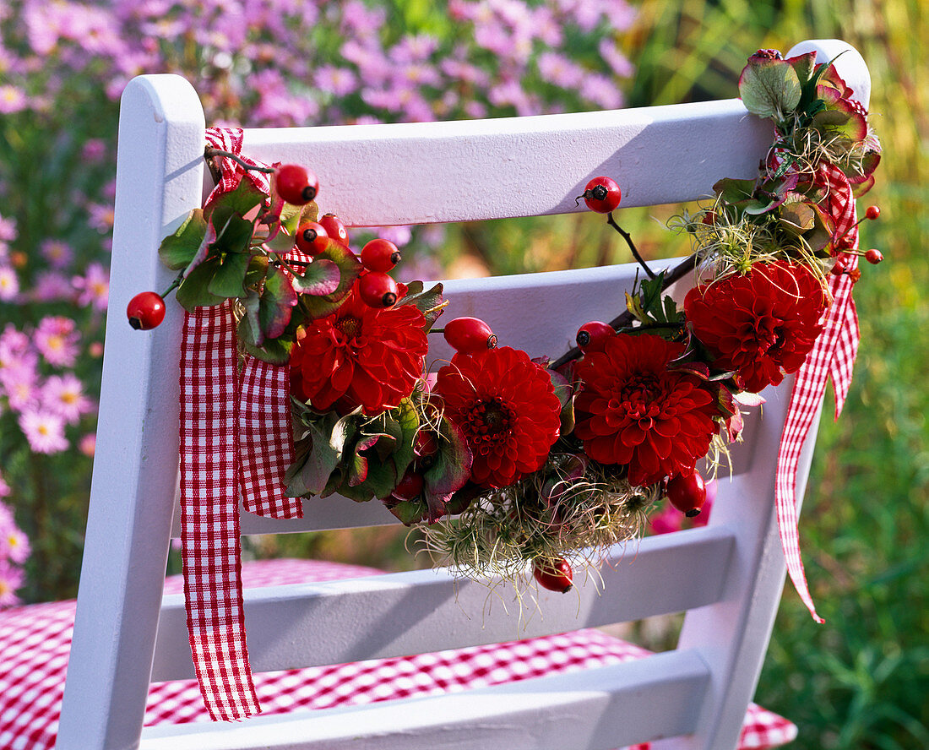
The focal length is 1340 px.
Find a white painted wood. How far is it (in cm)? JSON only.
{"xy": [454, 605], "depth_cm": 86.6}
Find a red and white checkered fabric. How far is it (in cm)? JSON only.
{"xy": [816, 372], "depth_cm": 86.0}
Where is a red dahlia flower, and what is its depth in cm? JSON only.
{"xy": [643, 408], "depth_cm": 76.8}
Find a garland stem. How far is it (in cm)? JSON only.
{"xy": [628, 316], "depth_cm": 80.0}
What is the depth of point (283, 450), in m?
0.738
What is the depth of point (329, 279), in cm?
69.6
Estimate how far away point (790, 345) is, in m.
0.789
